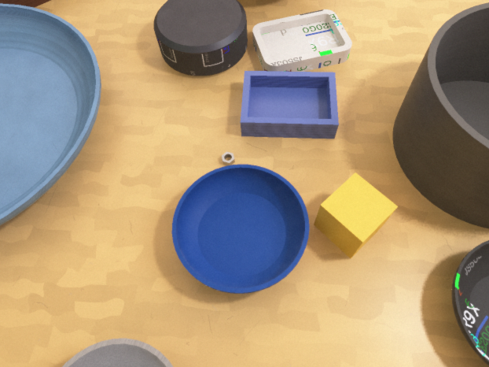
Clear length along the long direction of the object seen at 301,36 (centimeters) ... 7.1
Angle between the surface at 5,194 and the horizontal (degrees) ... 0
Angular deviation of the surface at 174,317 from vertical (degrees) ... 90
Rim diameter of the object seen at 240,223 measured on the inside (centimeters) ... 8.8
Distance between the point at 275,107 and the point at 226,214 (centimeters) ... 10.8
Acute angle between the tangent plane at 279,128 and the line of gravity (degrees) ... 0
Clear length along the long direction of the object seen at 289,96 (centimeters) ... 6.7
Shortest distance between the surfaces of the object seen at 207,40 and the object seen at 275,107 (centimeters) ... 2.4
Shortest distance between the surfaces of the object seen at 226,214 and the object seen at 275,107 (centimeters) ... 4.2
